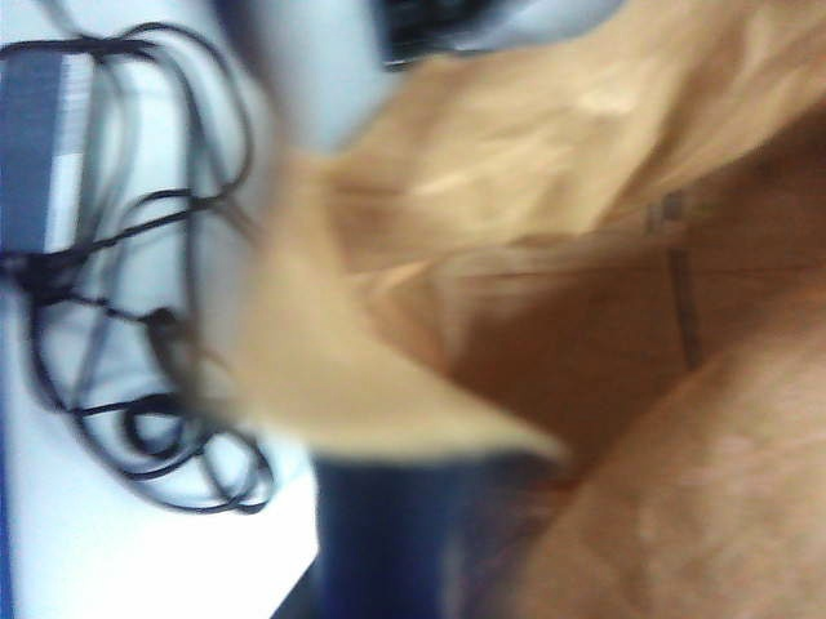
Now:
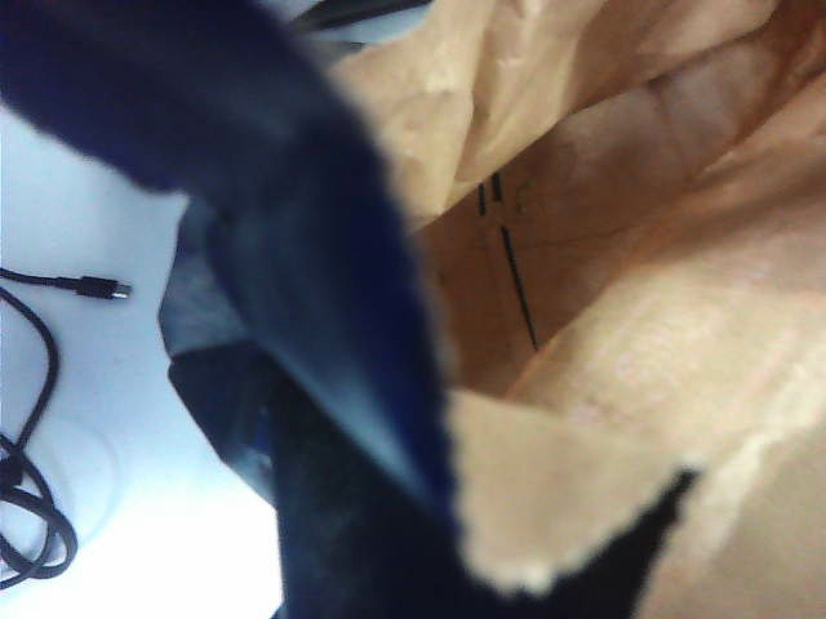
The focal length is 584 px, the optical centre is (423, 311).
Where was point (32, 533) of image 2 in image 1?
[236, 469]
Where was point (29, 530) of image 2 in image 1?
[233, 466]
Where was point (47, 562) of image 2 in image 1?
[243, 501]
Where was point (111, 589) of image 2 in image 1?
[293, 538]
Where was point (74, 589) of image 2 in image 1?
[262, 529]
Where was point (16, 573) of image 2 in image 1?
[218, 502]
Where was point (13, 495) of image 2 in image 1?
[236, 434]
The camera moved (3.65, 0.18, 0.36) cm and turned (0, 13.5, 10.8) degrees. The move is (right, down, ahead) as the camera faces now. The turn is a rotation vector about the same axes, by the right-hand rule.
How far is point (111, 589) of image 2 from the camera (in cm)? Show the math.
Match in image 1: (293, 538)
Lens distortion: small
Without the rotation = (293, 538) rotated by (0, -13.5, -10.8) degrees = (189, 591)
Parallax in x = 189 - 111 = 78 px
Pixels from centre = 189 - 423 = -234 px
Depth = (focal length * move right - pixels from centre * move ahead) / parallax = (584 * 3.65 - (-234) * 0.36) / 78 = (2131.6 - (-84.24)) / 78 = 2215.84 / 78 = 28.4 cm
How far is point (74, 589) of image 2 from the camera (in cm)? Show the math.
Match in image 1: (262, 529)
Lens distortion: small
Without the rotation = (262, 529) rotated by (0, -13.5, -10.8) degrees = (152, 591)
Parallax in x = 152 - 74 = 78 px
Pixels from centre = 152 - 423 = -271 px
Depth = (focal length * move right - pixels from centre * move ahead) / parallax = (584 * 3.65 - (-271) * 0.36) / 78 = (2131.6 - (-97.56)) / 78 = 2229.16 / 78 = 28.6 cm
